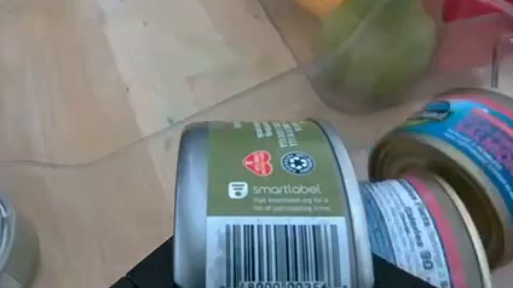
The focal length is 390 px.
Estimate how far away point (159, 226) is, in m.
0.248
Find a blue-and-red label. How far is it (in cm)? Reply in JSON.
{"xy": [472, 121], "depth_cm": 15.2}
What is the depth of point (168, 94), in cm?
31.5
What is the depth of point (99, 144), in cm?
28.8
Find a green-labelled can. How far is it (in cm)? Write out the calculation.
Position in the image: (276, 277)
Edges: (175, 255), (369, 251)
Apparent span = √((369 - 175)² + (255 - 251)²) = 194 px
Real span ≈ 3.7 cm
Depth = focal length · real span / apparent span = 390 · 3.7 / 194 = 7.4 cm
